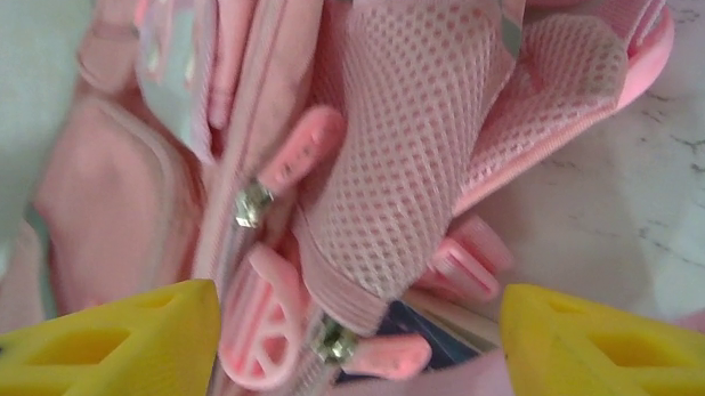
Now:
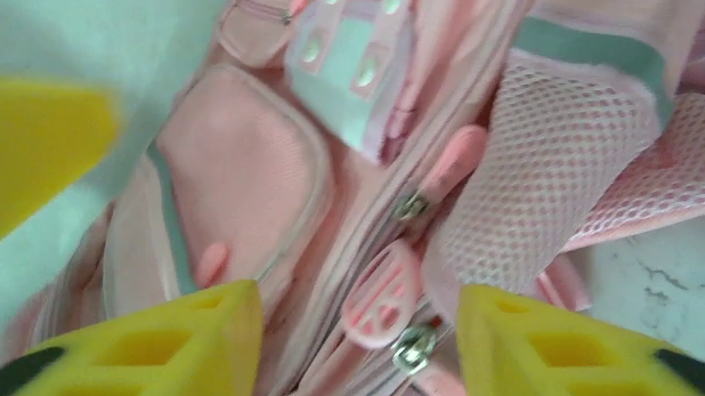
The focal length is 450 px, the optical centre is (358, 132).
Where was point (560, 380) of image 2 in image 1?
on the gripper
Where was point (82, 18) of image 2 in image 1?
out of view
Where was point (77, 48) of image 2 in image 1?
out of view
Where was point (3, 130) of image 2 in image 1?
out of view
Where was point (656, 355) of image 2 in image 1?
on the gripper
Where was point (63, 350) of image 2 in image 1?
on the gripper
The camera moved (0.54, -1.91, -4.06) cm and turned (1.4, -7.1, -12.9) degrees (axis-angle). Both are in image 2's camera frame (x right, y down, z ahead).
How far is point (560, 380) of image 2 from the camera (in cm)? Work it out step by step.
In image 1: it moves with the camera, so can't triangulate
Depth: about 5.8 cm
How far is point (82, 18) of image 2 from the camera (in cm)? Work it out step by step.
In image 1: out of view, so can't triangulate
Depth: about 55.5 cm
